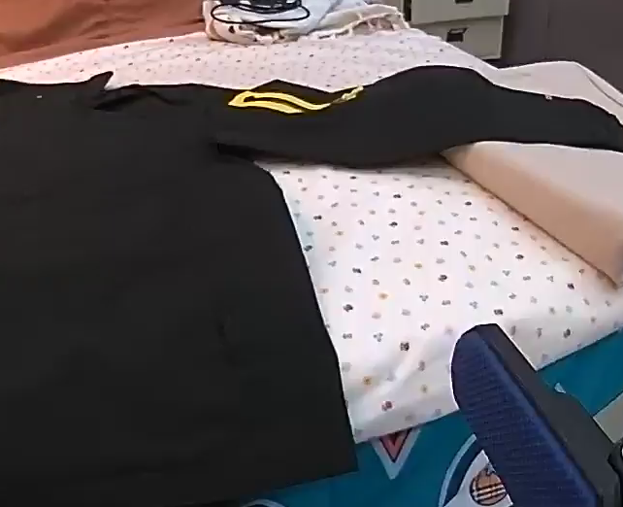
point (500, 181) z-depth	17.2 inches.
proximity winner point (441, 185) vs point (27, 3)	Point (441, 185).
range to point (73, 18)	39.5 inches.
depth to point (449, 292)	14.2 inches.
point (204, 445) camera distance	10.8 inches.
